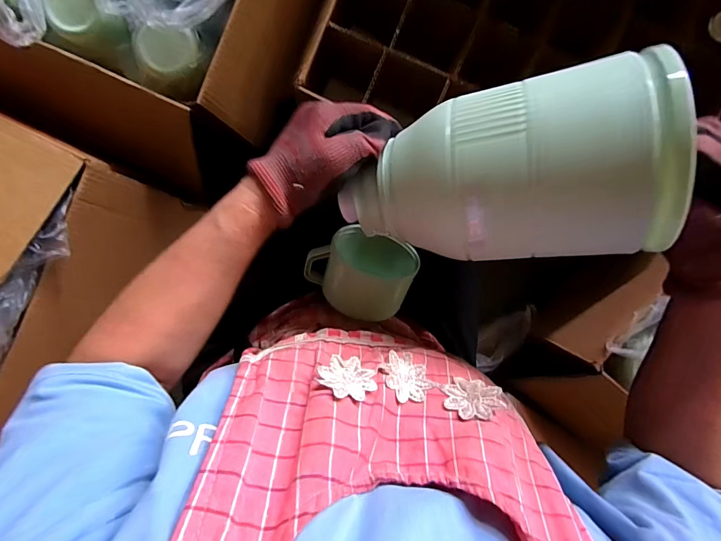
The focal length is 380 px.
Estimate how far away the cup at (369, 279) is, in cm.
40.7
